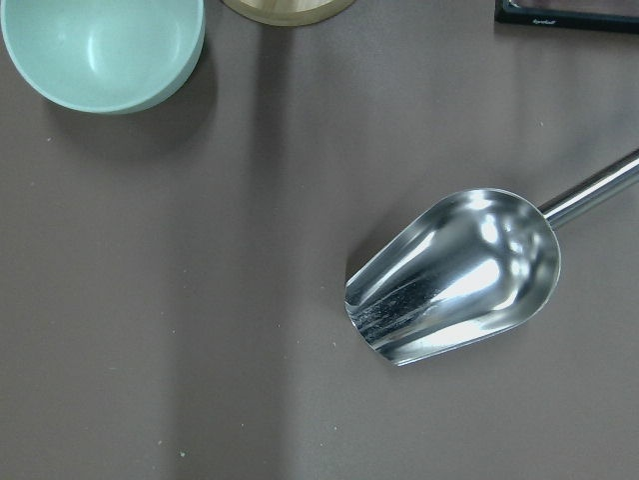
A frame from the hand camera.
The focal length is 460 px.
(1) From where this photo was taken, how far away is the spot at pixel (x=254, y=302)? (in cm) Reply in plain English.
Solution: The spot at pixel (x=254, y=302) is at a depth of 35cm.
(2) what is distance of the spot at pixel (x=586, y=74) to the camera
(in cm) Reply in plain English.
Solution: As far as I can tell, the spot at pixel (x=586, y=74) is 34cm from the camera.
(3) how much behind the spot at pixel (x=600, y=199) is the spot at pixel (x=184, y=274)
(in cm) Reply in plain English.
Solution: In this image, the spot at pixel (x=184, y=274) is behind the spot at pixel (x=600, y=199) by roughly 5cm.
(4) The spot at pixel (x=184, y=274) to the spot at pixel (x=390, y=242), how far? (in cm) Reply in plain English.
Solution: The distance from the spot at pixel (x=184, y=274) to the spot at pixel (x=390, y=242) is 16cm.
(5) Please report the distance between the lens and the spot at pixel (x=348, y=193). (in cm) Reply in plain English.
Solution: In this image, the depth of the spot at pixel (x=348, y=193) is roughly 35cm.
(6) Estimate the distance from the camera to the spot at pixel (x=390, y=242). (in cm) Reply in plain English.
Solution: Measured from the camera, the spot at pixel (x=390, y=242) is 32cm away.
